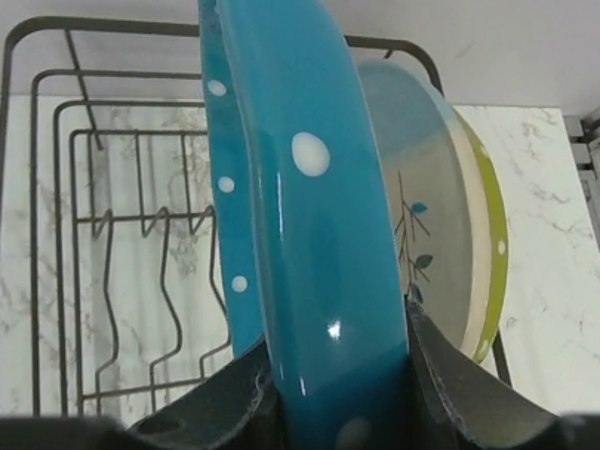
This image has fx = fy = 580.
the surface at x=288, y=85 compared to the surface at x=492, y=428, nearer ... surface at x=492, y=428
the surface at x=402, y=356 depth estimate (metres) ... 0.100
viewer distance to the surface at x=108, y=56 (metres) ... 0.374
